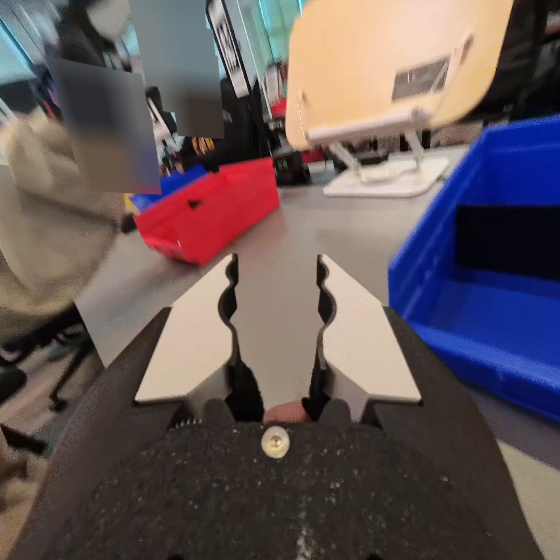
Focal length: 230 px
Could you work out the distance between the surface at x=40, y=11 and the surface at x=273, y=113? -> 346.8 cm.
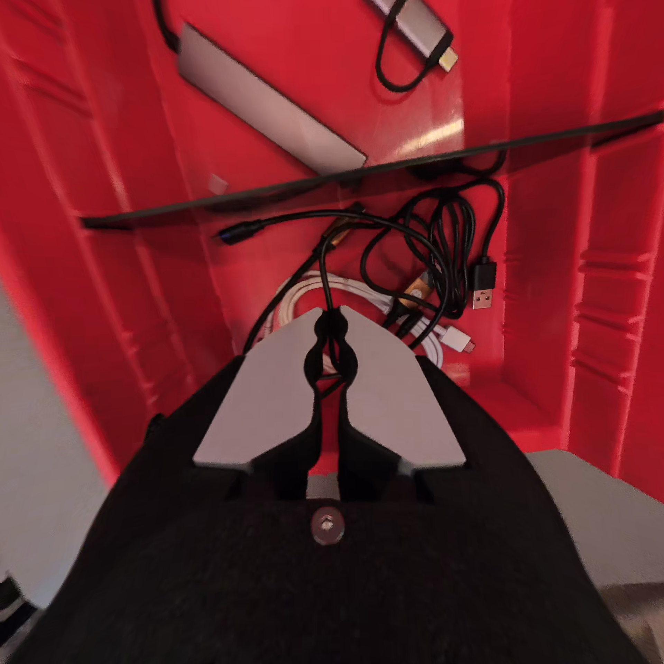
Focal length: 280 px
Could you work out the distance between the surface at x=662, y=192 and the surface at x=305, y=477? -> 24.4 cm.
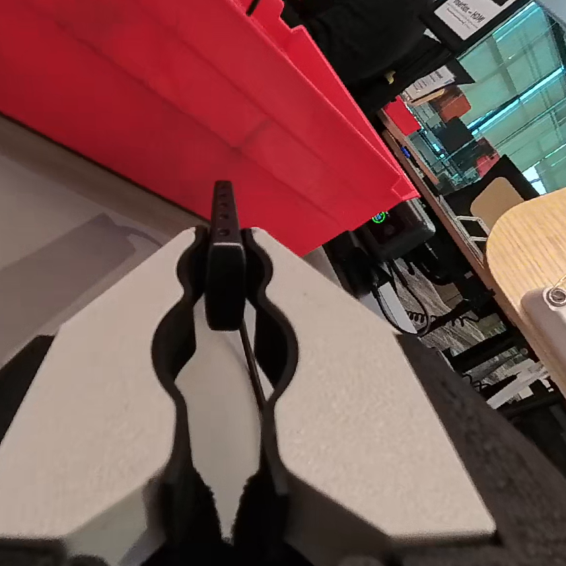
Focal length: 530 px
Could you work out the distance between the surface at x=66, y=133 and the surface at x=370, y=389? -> 20.8 cm.
